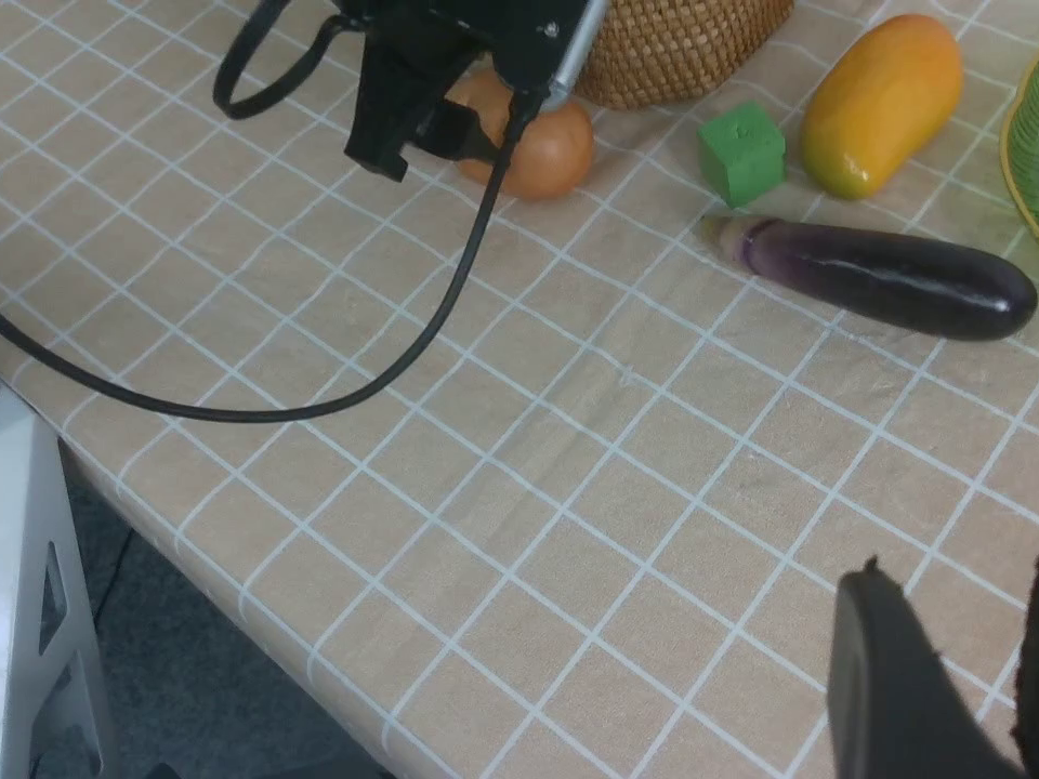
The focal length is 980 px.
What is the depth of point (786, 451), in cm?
46.2
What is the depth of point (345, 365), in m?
0.513
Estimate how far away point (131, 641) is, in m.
1.331
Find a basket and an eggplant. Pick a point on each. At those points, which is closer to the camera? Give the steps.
Basket: at (674, 44), depth ≈ 54.4 cm
Eggplant: at (930, 285), depth ≈ 45.9 cm
Comparison: 45.9 < 54.4
Answer: eggplant
